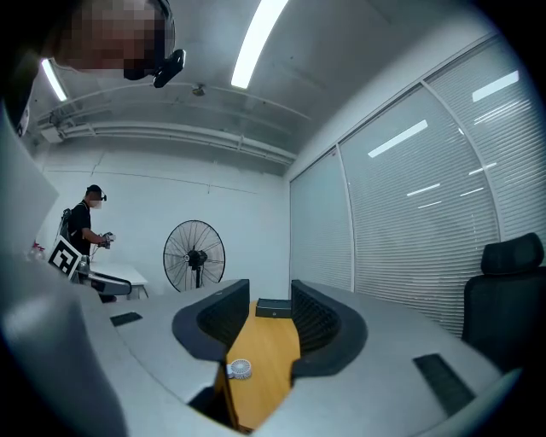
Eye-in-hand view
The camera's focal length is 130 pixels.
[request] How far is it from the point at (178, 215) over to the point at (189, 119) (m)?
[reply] Approximately 1.995 metres
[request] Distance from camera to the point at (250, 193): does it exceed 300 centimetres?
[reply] No
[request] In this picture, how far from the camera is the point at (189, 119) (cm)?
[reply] Approximately 198.6 centimetres
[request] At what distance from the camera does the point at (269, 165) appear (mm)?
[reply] Approximately 2696 millimetres
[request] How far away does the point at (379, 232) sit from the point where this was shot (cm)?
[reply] Approximately 86.7 centimetres
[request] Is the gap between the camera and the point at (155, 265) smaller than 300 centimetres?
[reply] Yes
